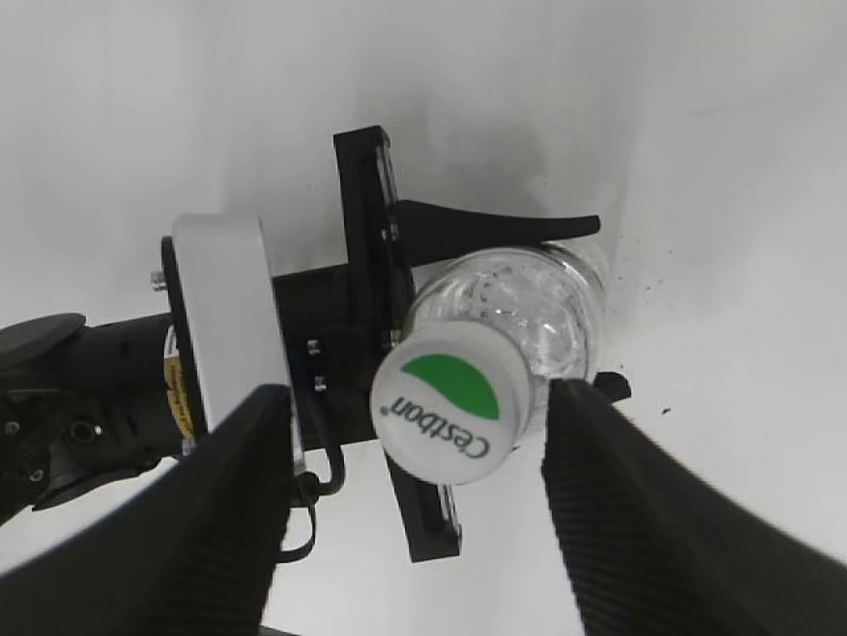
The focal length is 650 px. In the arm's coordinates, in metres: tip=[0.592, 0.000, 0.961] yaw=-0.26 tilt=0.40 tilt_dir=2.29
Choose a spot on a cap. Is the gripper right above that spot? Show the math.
Cap: at (457, 415)
Going straight down, the gripper lands at: (426, 423)
Offset right in the picture: about 0.006 m
Offset up in the picture: about 0.002 m
Picture right, in the arm's axes = (cos(yaw), sin(yaw)) = (cos(-0.26), sin(-0.26)) = (0.966, -0.257)
Picture up, in the arm's axes = (-sin(yaw), cos(yaw)) = (0.257, 0.966)
Move = offset right * picture right + offset up * picture up = 0.006 * (0.966, -0.257) + 0.002 * (0.257, 0.966) = (0.006, 0.000) m
New position = tip + move = (0.592, 0.000) + (0.006, 0.000) = (0.598, 0.000) m
Distance to move = sqrt(0.006^2 + 0.000^2) = 0.006 m
Lined up (within 0.02 m)? 0.006 < 0.02, so yes
